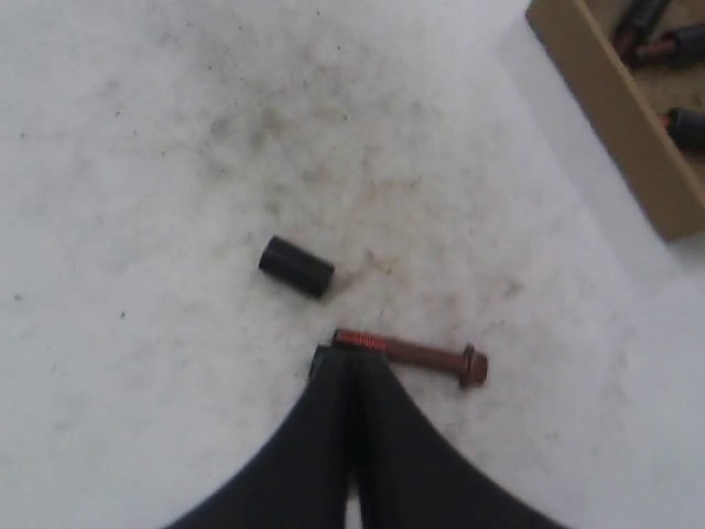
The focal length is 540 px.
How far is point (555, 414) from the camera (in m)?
0.268
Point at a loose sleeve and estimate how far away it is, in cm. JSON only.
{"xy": [295, 267], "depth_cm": 25.3}
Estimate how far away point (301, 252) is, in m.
0.258
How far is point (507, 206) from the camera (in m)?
0.290
